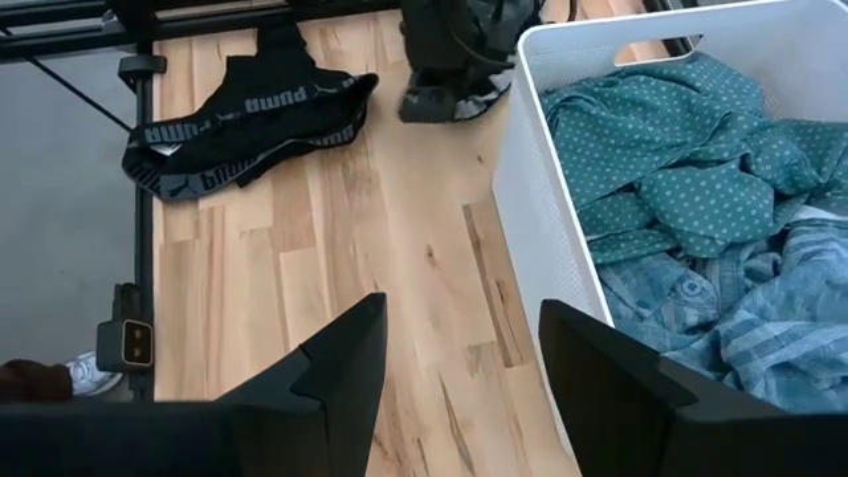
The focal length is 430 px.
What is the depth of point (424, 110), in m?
0.45
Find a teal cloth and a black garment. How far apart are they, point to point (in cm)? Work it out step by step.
Teal cloth: at (693, 172), depth: about 32.4 cm
Black garment: at (284, 110), depth: about 52.9 cm
Offset in the image plane: about 39.3 cm
Depth offset = 52.9 - 32.4 = 20.5 cm
Total distance = sqrt(offset in the image plane^2 + depth offset^2) = sqrt(39.3^2 + 20.5^2) = 44.3 cm
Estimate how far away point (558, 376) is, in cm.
9.5
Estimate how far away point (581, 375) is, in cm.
8.5
